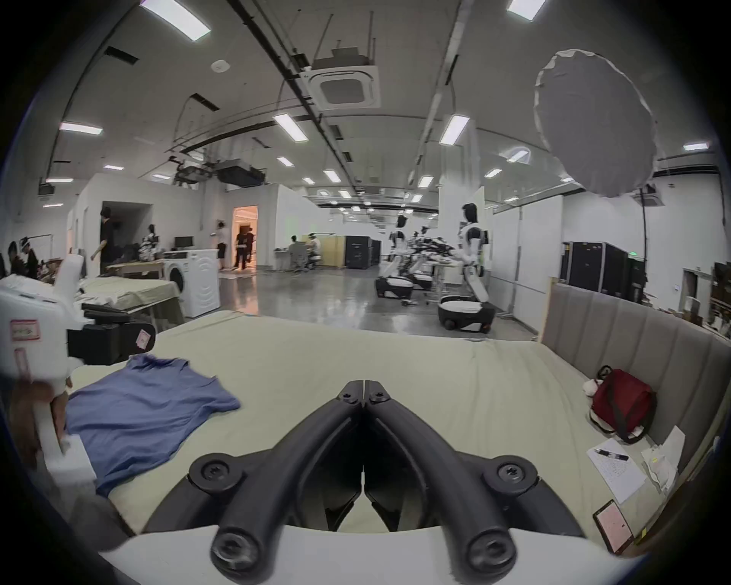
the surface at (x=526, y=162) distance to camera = 5226 mm
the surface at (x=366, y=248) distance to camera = 7684 mm
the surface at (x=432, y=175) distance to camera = 6323 mm
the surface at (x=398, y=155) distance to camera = 6999 mm
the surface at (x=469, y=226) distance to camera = 2283 mm
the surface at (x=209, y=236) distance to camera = 6095 mm
